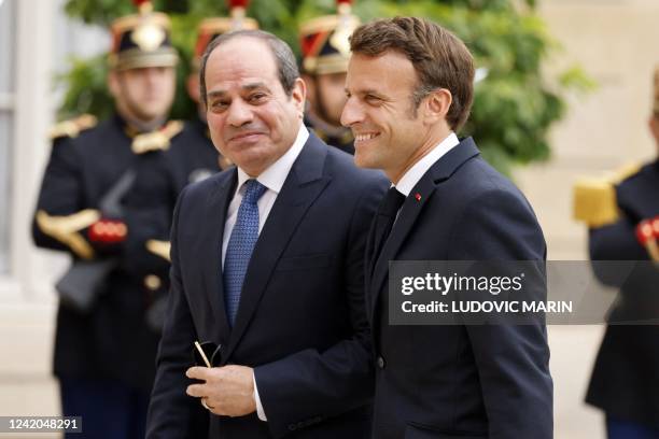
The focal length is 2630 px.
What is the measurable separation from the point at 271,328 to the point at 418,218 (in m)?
0.77

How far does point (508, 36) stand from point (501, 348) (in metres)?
7.89

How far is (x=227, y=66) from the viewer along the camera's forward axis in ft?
22.1

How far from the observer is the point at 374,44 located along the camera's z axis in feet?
19.6

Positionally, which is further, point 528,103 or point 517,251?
point 528,103

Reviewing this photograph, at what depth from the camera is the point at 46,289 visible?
16.9m

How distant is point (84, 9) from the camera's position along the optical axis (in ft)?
45.5

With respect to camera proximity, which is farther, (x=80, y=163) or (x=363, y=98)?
(x=80, y=163)

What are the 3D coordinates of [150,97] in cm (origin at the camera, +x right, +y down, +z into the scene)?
(-80, -54, 1172)

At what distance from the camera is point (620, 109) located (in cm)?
1878

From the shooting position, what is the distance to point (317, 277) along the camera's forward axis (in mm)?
6586

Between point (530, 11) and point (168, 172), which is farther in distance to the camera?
point (530, 11)

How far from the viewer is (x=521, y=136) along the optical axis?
1347cm

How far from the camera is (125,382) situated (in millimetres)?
11266

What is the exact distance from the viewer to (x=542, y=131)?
13.9 metres

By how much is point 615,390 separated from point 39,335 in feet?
24.9

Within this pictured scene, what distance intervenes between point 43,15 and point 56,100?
63cm

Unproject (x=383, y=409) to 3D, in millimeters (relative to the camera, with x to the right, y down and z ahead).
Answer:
(124, 434, 6016)

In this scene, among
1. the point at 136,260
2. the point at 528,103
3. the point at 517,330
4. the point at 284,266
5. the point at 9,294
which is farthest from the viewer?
the point at 9,294

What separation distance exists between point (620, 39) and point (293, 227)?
40.5 feet

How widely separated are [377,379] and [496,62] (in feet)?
23.5

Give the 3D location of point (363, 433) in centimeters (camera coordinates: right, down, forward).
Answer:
(9, 55, 680)

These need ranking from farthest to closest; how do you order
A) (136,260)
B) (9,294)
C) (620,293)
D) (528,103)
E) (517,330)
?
(9,294) > (528,103) > (136,260) > (620,293) > (517,330)
